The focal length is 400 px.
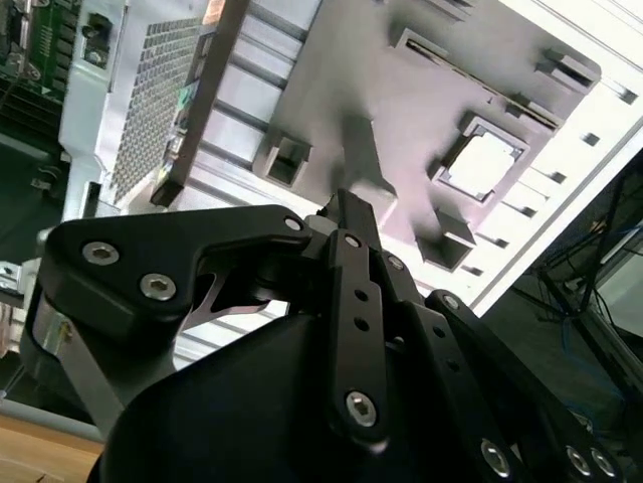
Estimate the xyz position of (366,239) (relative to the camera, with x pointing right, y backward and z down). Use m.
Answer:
(0.016, -0.136, 0.001)

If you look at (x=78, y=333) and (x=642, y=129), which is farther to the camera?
(x=642, y=129)

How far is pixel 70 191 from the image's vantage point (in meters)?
0.210

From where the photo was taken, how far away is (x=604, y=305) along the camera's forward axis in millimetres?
1173

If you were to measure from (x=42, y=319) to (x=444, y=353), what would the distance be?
8.5 centimetres

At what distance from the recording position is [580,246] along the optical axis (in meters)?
1.225

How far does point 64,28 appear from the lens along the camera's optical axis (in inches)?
11.34

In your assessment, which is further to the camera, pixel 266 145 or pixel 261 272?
pixel 266 145

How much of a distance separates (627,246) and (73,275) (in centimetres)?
147.9

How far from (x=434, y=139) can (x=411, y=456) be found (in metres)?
0.307

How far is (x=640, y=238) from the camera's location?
1.171m

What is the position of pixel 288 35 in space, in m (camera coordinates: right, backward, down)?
(-0.024, -0.306, -0.156)

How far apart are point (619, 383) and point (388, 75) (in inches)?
38.71

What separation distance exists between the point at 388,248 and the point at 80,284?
13.83 inches

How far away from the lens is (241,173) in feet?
1.207

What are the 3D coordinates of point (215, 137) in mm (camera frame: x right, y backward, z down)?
(-92, -351, -89)

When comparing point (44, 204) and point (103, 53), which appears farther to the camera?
point (44, 204)

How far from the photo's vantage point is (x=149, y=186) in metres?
0.304

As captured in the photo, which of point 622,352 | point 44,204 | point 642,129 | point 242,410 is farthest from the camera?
point 622,352

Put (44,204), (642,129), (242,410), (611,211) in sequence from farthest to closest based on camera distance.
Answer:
(611,211), (642,129), (44,204), (242,410)

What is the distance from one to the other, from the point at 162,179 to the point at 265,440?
0.312m

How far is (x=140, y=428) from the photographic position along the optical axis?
0.180ft

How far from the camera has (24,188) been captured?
30.2cm
